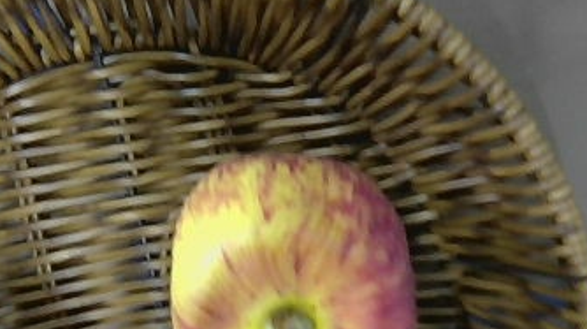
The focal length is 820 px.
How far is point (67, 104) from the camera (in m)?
0.252
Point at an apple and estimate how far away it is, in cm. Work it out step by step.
Location: (292, 278)
Opposite edges: (171, 299), (415, 299)
Apparent size = 415 - 171 = 244 px
True size ≈ 6.5 cm
Distance from the camera = focal length · true size / apparent size = 820 · 6.5 / 244 = 21.8 cm
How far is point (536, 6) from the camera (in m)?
0.255
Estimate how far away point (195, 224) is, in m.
0.217
